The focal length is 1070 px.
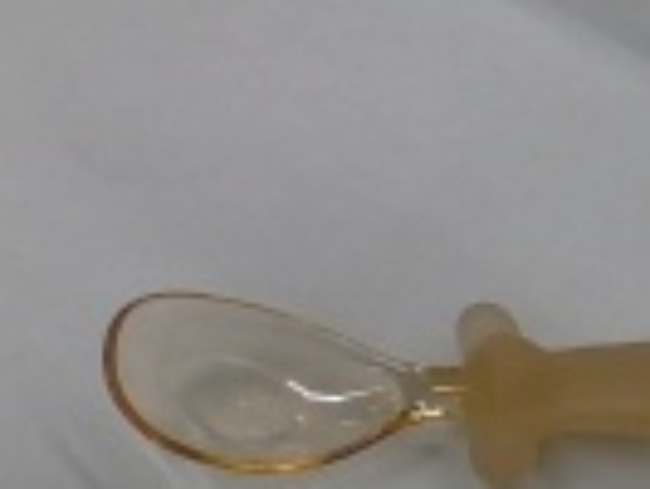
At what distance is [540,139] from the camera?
19.1 centimetres

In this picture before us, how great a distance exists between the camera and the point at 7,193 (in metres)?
0.182

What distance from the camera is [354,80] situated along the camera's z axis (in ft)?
0.656

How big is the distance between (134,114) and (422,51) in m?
0.055

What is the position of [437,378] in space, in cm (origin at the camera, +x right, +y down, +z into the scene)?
(1.5, 1.9, 15.7)

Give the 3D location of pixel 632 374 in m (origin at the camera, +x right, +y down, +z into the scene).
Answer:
(0.041, 0.018, 0.151)

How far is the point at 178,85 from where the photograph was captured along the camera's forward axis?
7.83 inches

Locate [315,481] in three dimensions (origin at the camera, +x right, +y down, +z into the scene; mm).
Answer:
(-2, 33, 150)

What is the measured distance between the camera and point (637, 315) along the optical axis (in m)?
0.168

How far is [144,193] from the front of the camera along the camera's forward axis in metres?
0.182

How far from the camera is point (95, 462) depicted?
15.0 centimetres

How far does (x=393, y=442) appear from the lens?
0.504 feet

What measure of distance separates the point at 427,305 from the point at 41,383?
0.199 feet

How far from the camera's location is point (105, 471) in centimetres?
14.9
